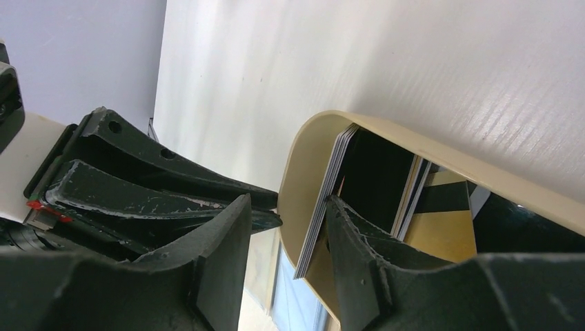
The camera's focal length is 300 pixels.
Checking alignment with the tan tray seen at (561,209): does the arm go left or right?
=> Right
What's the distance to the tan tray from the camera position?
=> 9.4 centimetres
